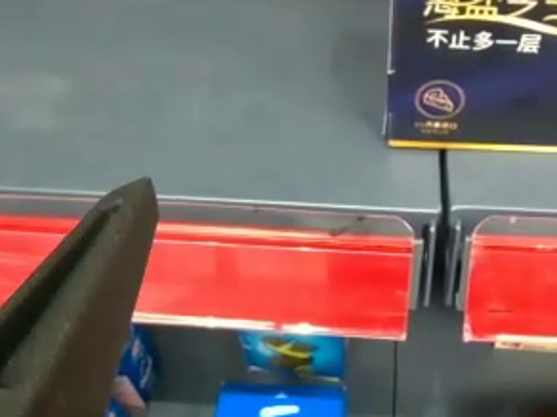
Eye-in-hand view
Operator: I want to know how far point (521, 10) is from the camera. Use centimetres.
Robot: approximately 18.2 centimetres
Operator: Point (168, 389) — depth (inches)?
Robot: approximately 23.8 inches
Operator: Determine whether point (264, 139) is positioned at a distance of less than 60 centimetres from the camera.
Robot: yes
